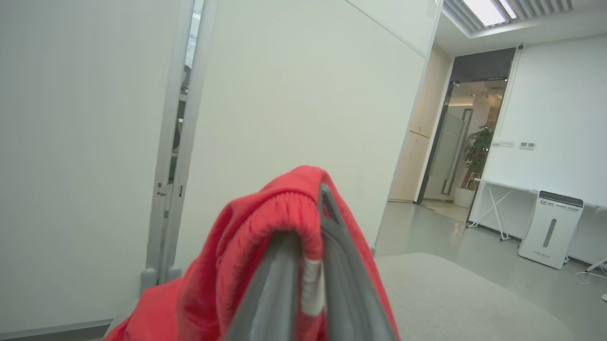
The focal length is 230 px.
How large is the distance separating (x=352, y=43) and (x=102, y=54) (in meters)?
0.781

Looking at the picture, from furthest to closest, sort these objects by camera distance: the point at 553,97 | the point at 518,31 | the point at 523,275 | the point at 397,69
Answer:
the point at 518,31 → the point at 553,97 → the point at 523,275 → the point at 397,69

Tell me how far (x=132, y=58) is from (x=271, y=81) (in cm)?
37.7

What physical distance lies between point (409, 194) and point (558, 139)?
5.579ft

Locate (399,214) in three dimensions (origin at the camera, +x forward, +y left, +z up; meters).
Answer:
(2.747, -1.142, -0.520)

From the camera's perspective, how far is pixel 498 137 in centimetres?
252.1

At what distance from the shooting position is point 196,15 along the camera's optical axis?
0.613 metres

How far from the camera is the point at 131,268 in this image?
669mm

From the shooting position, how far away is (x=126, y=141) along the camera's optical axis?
0.599m

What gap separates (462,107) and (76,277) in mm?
4340

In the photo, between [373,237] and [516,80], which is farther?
[516,80]

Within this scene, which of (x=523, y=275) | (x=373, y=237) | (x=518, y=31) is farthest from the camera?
(x=518, y=31)

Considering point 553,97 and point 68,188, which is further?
point 553,97

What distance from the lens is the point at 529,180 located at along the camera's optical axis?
7.380 feet

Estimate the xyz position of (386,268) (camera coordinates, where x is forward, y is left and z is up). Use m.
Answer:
(0.733, -0.264, -0.309)

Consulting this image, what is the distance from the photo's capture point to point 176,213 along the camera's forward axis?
2.309 feet

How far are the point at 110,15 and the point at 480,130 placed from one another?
422.1cm

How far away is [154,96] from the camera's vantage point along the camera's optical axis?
0.609 meters

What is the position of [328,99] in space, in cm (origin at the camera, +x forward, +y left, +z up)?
(88.2, -9.9, 27.1)

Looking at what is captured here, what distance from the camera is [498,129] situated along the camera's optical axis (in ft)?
8.340

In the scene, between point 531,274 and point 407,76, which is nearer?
point 407,76

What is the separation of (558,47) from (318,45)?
2941 millimetres

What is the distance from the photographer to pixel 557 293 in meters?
1.519
